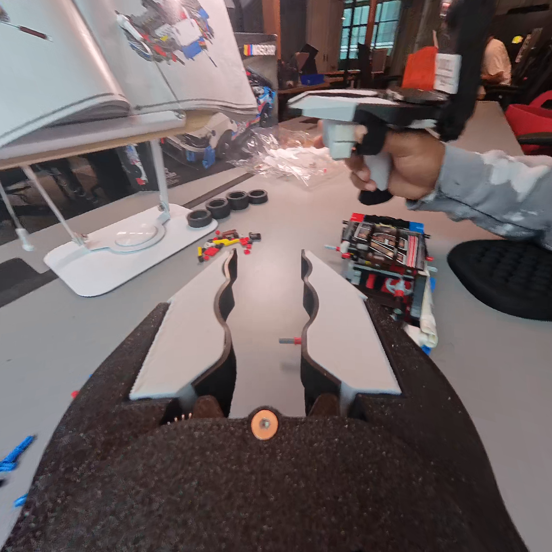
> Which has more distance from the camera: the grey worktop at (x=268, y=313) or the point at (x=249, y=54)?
point at (x=249, y=54)
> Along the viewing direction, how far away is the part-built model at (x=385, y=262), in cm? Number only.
21.1
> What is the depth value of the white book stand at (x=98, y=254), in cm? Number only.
35.0
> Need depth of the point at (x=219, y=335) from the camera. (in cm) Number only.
7.8
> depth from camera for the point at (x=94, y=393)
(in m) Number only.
0.061
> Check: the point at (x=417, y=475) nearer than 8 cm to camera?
yes
